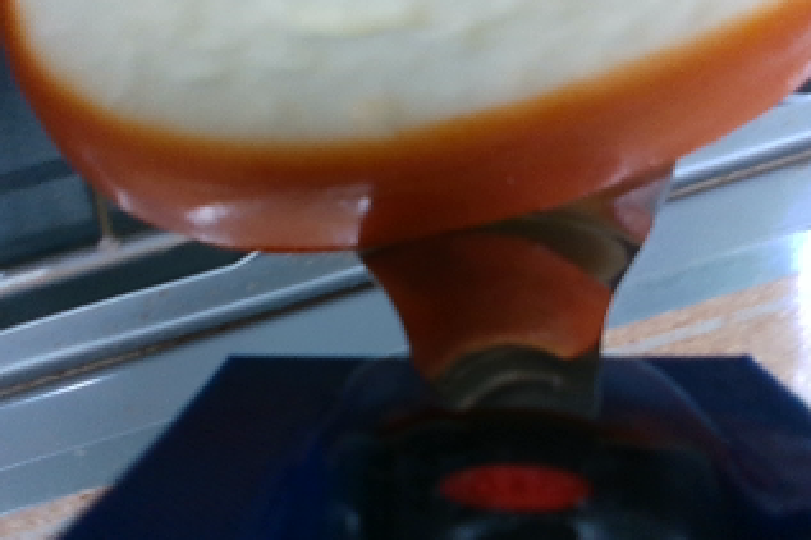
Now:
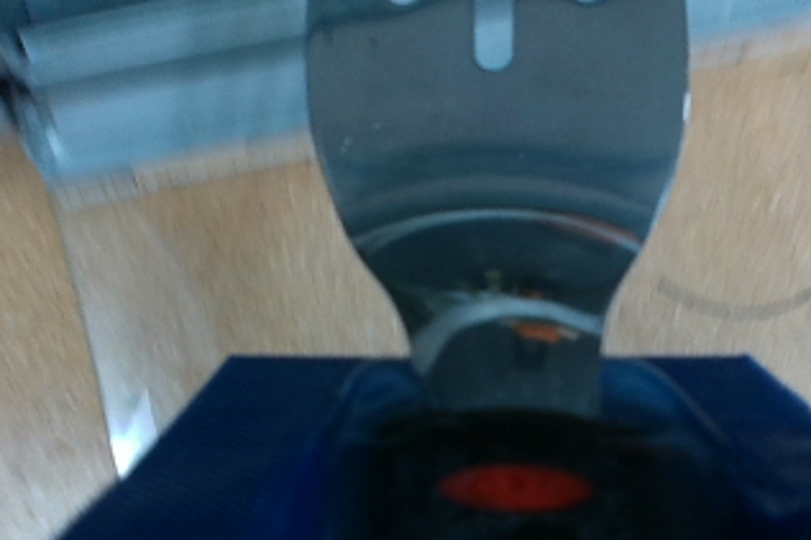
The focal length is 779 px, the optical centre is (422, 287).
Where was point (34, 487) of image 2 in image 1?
out of view
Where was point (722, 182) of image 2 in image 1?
out of view
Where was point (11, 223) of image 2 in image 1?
out of view
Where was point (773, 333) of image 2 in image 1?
out of view
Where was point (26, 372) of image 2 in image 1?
out of view
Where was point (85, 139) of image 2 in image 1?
out of view
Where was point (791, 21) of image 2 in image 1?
out of view
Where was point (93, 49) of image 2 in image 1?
out of view
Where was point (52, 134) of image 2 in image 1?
out of view
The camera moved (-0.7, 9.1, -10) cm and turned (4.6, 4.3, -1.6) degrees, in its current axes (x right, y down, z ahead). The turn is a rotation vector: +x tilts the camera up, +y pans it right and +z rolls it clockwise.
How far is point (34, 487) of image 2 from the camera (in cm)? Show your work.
Match in image 1: out of view, so can't triangulate
Depth ≈ 28.5 cm
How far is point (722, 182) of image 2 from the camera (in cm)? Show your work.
Match in image 1: out of view, so can't triangulate
Depth ≈ 34.3 cm
